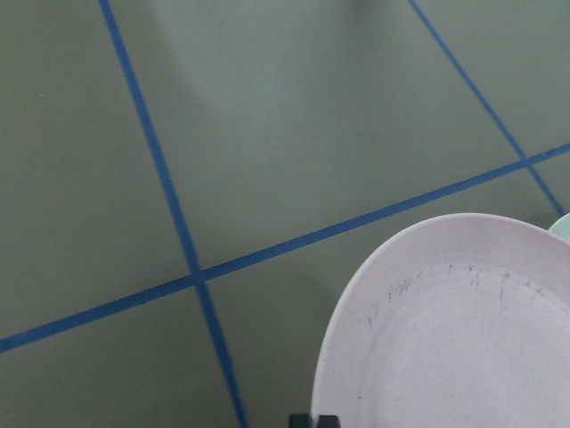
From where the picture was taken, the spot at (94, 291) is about 12.3 in away.
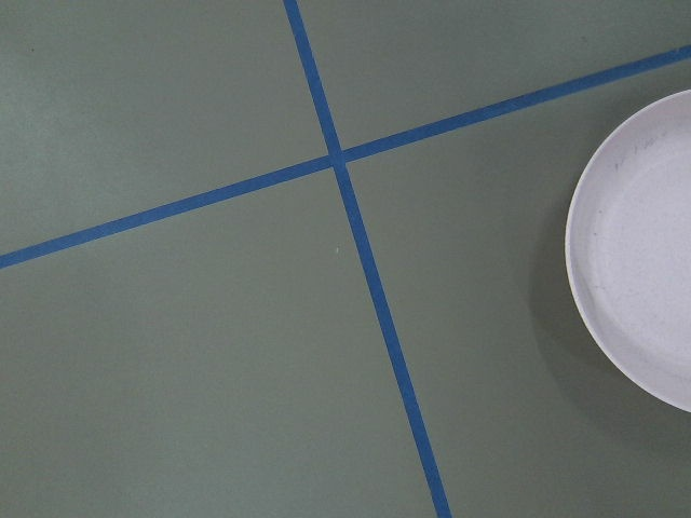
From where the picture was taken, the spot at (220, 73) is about 15.5 in away.
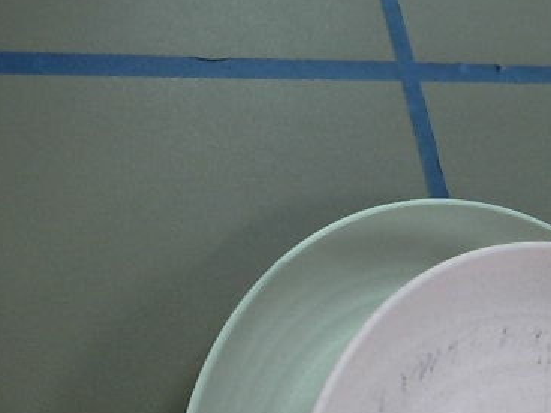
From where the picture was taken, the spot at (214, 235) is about 10.7 in away.
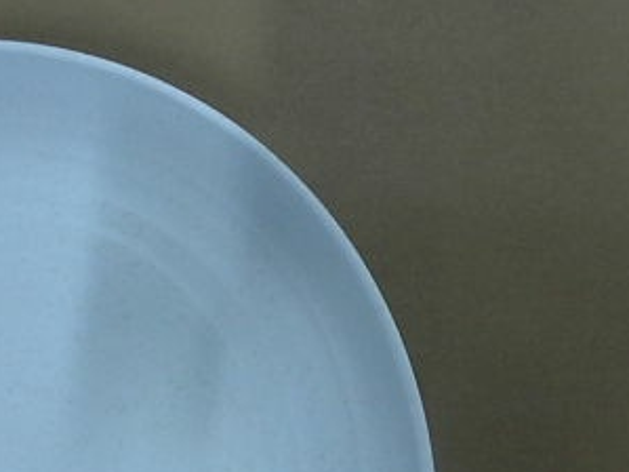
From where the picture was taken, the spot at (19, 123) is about 9.9 in away.
